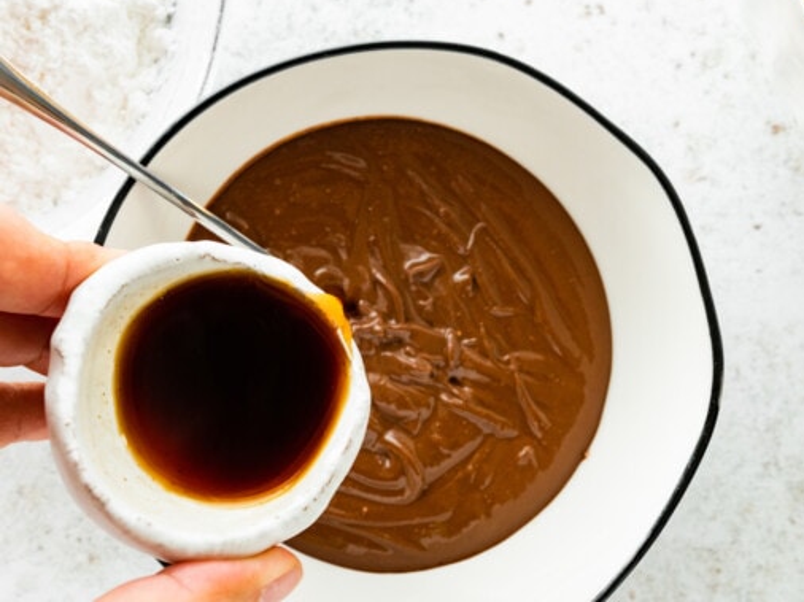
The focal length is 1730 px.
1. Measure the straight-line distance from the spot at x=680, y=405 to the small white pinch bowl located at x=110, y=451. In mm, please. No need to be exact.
Estimated: 165 millimetres.
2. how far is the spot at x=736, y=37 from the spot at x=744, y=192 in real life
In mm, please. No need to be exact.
My estimate is 47 millimetres.
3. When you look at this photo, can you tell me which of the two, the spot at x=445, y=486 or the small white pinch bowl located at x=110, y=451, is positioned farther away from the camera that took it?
The spot at x=445, y=486, it's more distant.
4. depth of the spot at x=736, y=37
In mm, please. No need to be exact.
About 517 millimetres from the camera.
